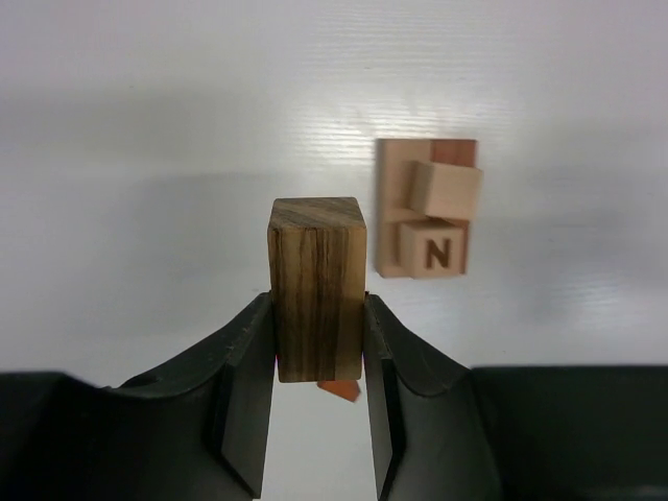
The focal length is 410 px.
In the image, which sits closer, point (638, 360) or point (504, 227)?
point (504, 227)

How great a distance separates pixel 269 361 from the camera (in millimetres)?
126

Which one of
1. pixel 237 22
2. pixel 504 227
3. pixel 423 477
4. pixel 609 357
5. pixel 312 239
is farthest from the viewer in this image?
pixel 609 357

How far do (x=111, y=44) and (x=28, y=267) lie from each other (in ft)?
0.46

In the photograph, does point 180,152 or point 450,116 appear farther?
point 450,116

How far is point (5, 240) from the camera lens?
0.789ft

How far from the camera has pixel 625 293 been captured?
0.32 metres

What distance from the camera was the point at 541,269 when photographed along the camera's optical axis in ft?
1.00

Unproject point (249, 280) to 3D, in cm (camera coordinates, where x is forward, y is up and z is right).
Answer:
(27.1, -1.9, -5.8)

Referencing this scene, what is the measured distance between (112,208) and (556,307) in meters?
0.32

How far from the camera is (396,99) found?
0.838 feet

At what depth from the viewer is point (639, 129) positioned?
0.29 meters

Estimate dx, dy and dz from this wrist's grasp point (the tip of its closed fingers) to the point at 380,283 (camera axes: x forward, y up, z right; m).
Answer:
(0.136, -0.004, 0.036)

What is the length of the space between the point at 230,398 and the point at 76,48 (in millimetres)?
233

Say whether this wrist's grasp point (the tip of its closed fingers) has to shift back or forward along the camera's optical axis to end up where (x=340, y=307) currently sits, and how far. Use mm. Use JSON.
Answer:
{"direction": "back", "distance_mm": 18}

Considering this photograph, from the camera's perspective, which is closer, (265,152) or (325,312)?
(325,312)

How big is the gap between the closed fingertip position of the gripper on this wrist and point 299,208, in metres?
0.04

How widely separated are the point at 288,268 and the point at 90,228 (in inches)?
7.20

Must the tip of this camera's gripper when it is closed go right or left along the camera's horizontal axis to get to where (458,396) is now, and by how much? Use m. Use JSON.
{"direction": "right", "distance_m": 0.019}

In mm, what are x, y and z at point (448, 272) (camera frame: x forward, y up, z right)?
(244, -13, 66)

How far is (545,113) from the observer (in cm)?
27.3

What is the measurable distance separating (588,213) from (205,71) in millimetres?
278

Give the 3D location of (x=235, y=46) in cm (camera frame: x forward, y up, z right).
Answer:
(23.3, 11.8, -5.9)

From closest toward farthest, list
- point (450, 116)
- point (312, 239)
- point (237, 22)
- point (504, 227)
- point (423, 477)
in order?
point (423, 477) → point (312, 239) → point (237, 22) → point (450, 116) → point (504, 227)

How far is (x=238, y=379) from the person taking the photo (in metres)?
0.09

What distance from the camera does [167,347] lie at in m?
0.27

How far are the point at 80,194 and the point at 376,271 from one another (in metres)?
0.19
